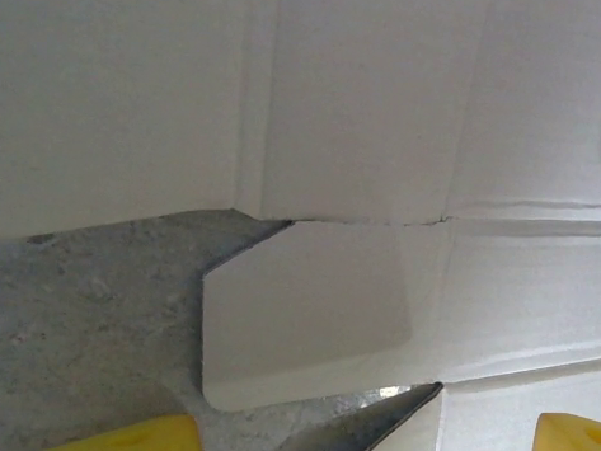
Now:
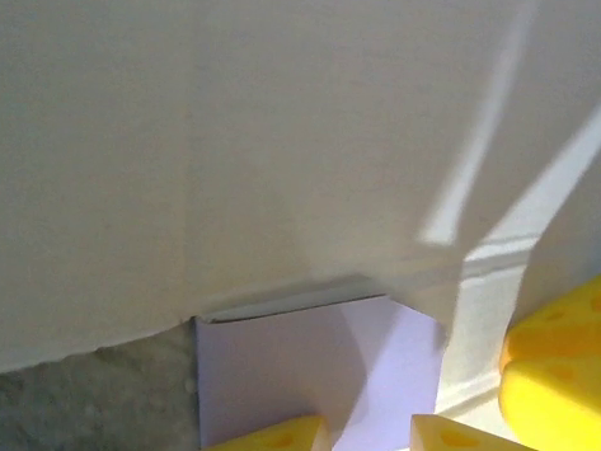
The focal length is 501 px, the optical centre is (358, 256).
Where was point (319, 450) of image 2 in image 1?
moved
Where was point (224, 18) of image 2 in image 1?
[451, 80]
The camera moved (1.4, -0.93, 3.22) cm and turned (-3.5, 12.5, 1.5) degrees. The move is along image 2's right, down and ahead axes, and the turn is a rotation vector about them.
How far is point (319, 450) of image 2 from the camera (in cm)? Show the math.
Same point in image 1: it moved, so can't triangulate
Depth by eye ≈ 8.3 cm
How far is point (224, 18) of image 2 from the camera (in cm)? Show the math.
Same point in image 1: (451, 80)
Lens distortion: small
Without the rotation = (451, 80) rotated by (3.5, -12.5, -1.5) degrees = (336, 47)
Shift in x = 336 - 224 = 112 px
Pixels from centre = 336 - 358 = -22 px
Depth = (focal length * move right - pixels from centre * move ahead) / shift = (501 * 1.4 - (-22) * 3.22) / 112 = (701.4 - (-70.84)) / 112 = 772.24 / 112 = 6.9 cm
